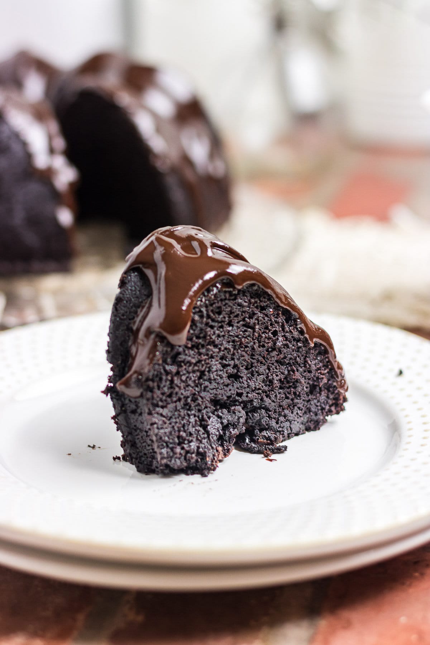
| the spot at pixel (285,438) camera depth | 0.47 m |
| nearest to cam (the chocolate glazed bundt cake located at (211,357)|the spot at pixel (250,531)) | the spot at pixel (250,531) |
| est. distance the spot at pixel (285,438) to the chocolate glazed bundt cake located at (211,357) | 0.05 m |
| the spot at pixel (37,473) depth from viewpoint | 0.43 m |
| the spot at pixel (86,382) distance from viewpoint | 0.52 m |
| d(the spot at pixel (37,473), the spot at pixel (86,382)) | 0.09 m |
